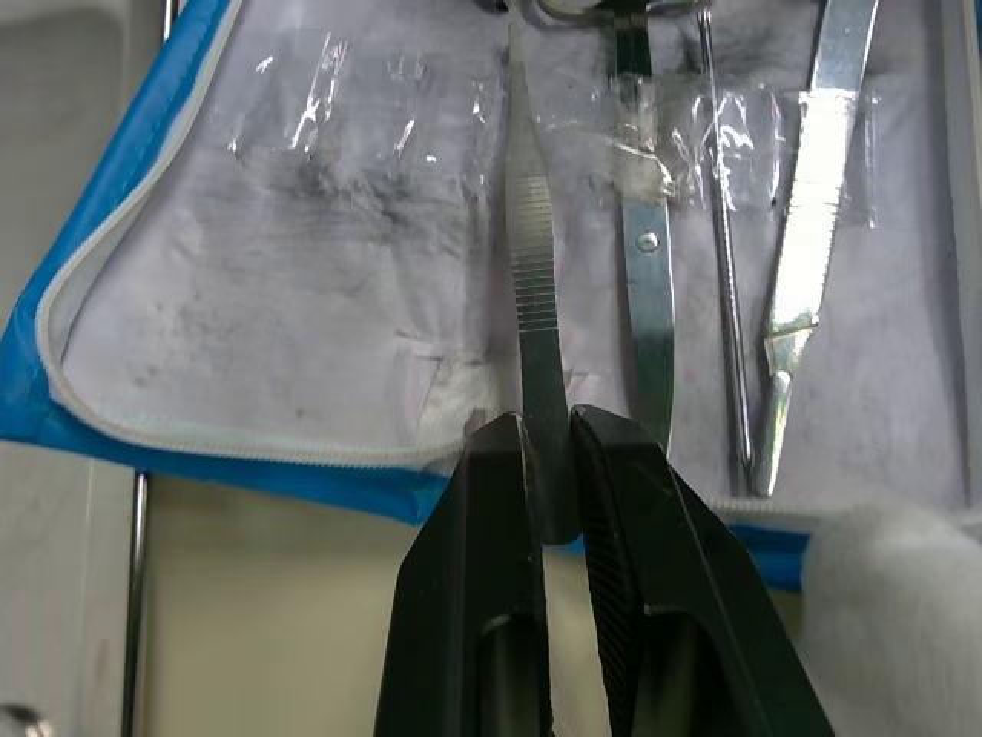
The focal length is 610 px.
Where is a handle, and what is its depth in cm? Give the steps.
Pixel: (775, 421)
Edge pixels: (761, 496), (784, 371)
Size in the image = sqrt((784 - 761)^2 + (496 - 371)^2) = 127 px
Real size: about 2.3 cm
Distance from the camera = focal length * real size / size in the image = 610 * 2.3 / 127 = 11.0 cm
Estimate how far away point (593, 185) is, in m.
0.123
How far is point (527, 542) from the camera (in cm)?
6.5
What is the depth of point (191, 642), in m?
0.118
